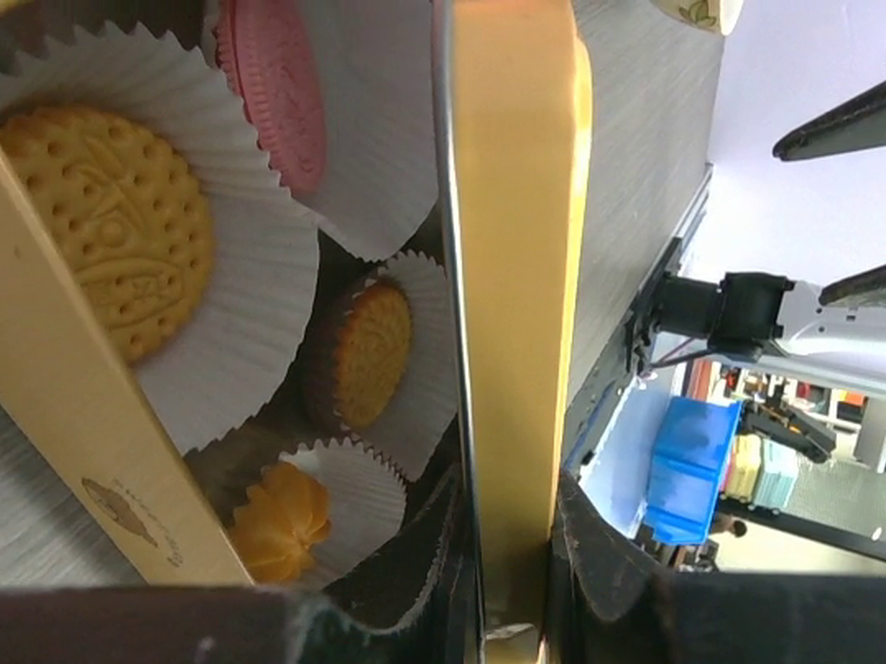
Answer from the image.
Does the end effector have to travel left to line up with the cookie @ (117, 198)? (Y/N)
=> Y
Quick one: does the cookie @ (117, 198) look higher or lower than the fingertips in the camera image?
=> higher
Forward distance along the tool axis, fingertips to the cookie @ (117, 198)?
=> 3.5 cm
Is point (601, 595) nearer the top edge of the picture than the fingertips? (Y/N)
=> N
